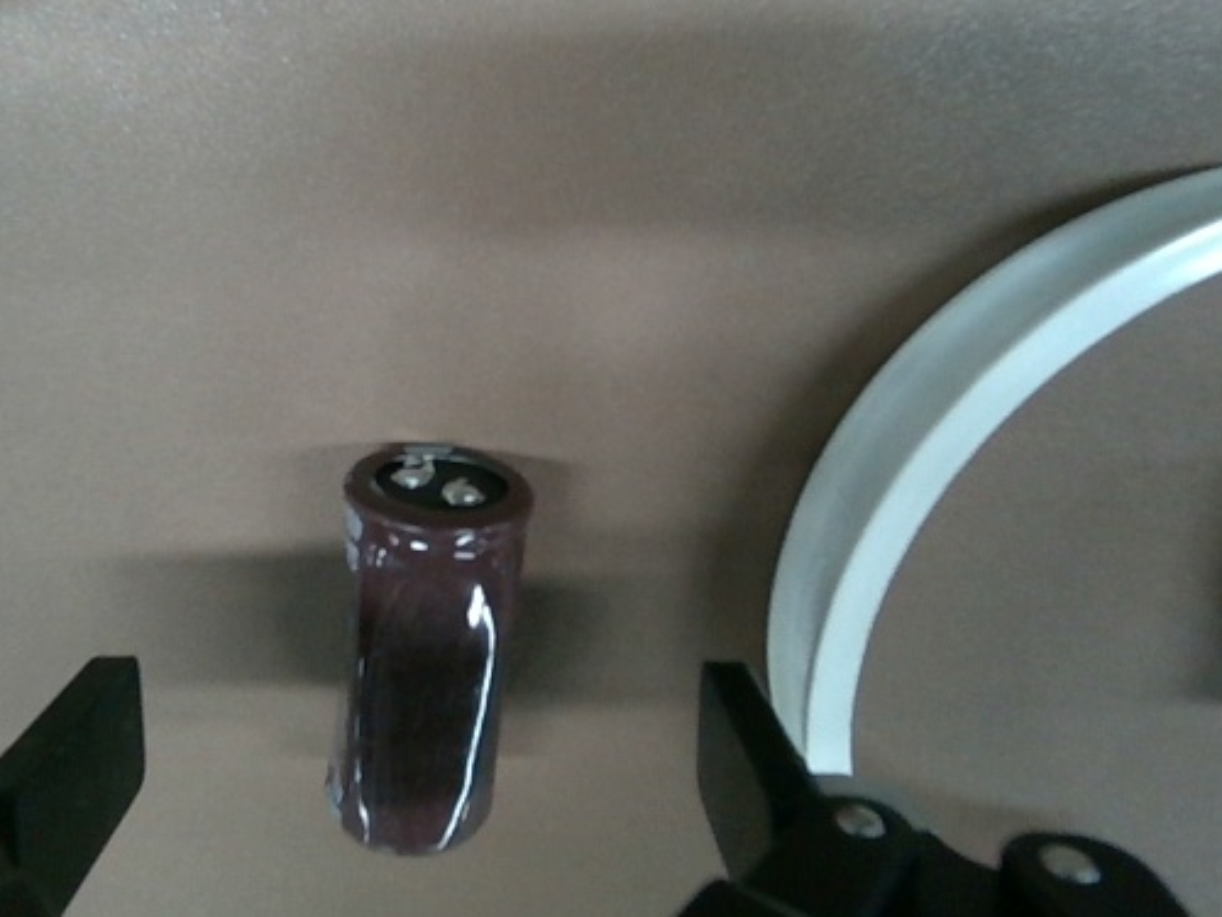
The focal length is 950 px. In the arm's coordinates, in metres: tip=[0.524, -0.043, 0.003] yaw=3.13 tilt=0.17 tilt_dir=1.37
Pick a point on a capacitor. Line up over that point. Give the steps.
Capacitor: pixel (431, 649)
Spot straight below the gripper: (420, 713)
Gap right in the image: about 0.005 m
Gap up in the image: about 0.021 m
Image right, in the arm's axes = (cos(yaw), sin(yaw)) = (cos(3.13), sin(3.13)) = (-1.000, 0.012)
Image up, in the arm's axes = (-sin(yaw), cos(yaw)) = (-0.012, -1.000)
Move = gap right * image right + gap up * image up = 0.005 * (-1.000, 0.012) + 0.021 * (-0.012, -1.000) = (-0.005, -0.021) m
New position = tip + move = (0.524, -0.043) + (-0.005, -0.021) = (0.519, -0.064) m
Length of the move = sqrt((-0.005)^2 + (-0.021)^2) = 0.022 m
Lined up already (within 0.02 m)? 0.022 >= 0.02, so no
